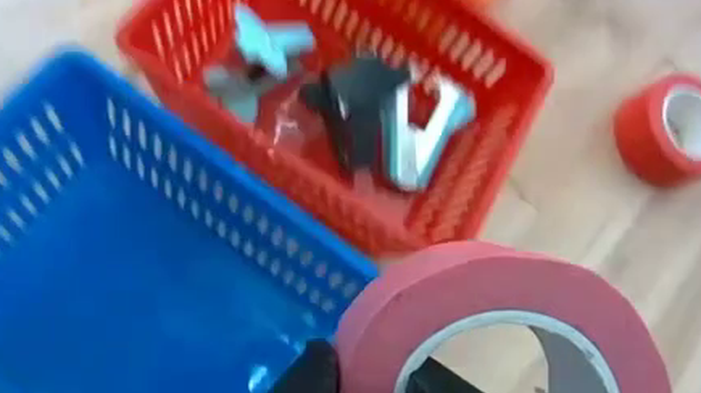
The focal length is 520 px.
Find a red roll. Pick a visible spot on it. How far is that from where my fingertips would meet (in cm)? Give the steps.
Where the fingertips would meet: at (365, 367), depth ≈ 11.0 cm
Red roll: at (672, 123), depth ≈ 36.2 cm
Ahead = object depth − fingertip depth = 36.2 − 11.0 = 25.2 cm
Right of the fingertips ≈ 24.0 cm
Down from the fingertips ≈ -12.6 cm
Total distance = √(ahead² + right² + down²) = √(25.2² + 24.0² + (-12.6)²) = 37.0 cm
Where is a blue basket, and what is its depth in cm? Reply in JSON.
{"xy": [92, 285], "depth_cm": 23.7}
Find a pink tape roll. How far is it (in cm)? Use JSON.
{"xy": [464, 279], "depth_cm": 9.0}
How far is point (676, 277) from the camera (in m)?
0.360
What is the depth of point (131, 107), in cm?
20.4
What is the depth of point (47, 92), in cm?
19.3
